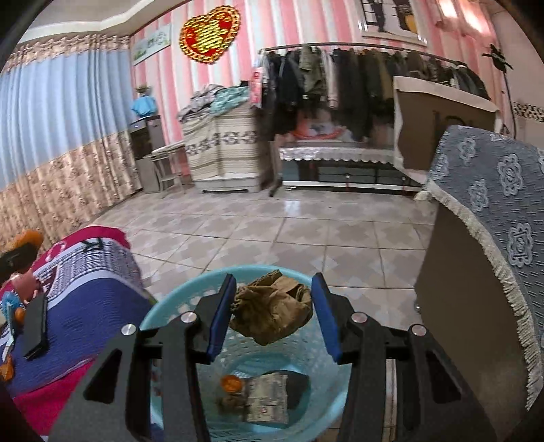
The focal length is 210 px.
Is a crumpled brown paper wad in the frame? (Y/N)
Y
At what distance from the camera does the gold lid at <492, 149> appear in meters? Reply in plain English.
I don't see a gold lid.
